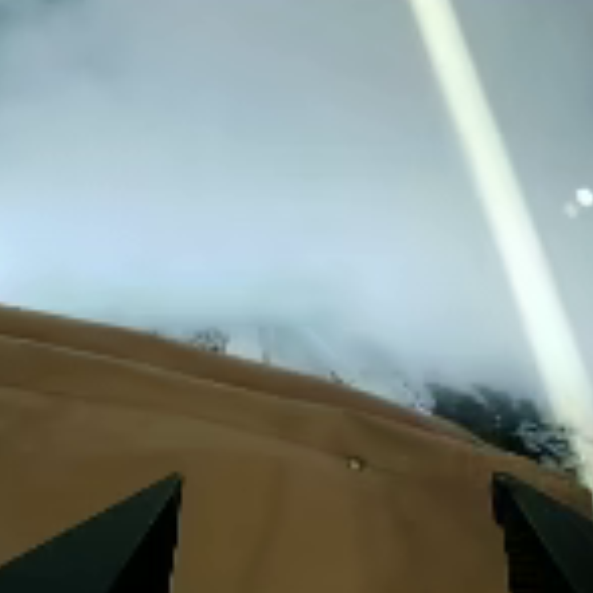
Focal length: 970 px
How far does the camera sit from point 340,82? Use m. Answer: 0.673 metres
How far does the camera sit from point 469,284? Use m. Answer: 0.628 metres
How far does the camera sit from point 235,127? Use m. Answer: 0.621 metres
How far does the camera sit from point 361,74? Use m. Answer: 0.684 metres
